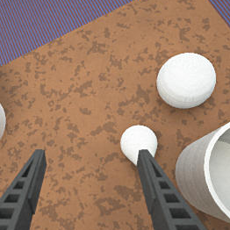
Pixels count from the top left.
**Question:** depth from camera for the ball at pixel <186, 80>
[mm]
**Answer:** Estimated at 212 mm.

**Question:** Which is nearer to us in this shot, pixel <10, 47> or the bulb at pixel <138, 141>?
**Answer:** That would be the bulb at pixel <138, 141>.

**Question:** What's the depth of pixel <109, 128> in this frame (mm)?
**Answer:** It's 257 mm away.

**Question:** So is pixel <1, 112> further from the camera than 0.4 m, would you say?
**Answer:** No

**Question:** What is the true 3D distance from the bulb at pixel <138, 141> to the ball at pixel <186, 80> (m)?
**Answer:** Straight line: 0.072 m.

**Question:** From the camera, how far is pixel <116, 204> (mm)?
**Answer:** Somewhere near 233 mm.

